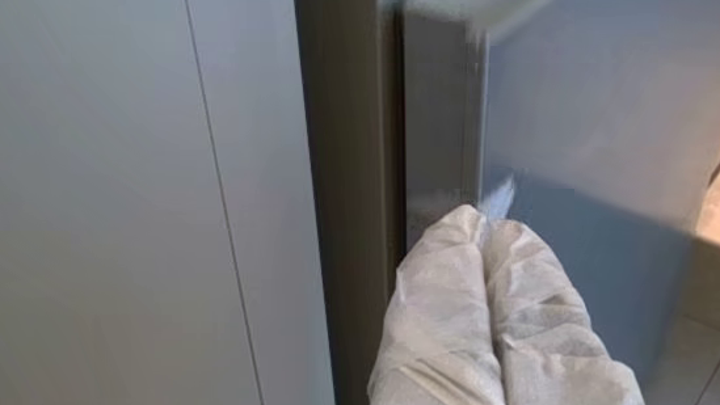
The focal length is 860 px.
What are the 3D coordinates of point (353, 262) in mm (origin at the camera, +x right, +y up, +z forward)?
(-4, -38, 535)

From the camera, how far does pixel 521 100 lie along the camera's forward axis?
0.448 metres

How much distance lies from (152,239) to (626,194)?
1.441ft

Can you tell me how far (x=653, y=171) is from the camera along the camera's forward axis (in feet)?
2.412

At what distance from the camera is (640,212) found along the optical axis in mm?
759

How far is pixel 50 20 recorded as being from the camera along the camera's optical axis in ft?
0.992

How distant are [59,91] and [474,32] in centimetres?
19.0

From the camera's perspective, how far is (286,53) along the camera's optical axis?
415 millimetres

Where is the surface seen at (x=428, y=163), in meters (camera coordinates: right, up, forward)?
(0.037, 0.021, 0.467)

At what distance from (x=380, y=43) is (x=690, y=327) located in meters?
1.024

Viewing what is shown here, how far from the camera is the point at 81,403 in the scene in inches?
14.67

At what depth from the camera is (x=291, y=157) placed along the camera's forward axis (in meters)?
0.447

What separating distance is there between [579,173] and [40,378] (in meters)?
0.363

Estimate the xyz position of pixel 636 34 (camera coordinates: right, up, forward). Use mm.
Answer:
(180, 108, 557)

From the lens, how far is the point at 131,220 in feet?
1.195

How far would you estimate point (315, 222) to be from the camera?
528 millimetres
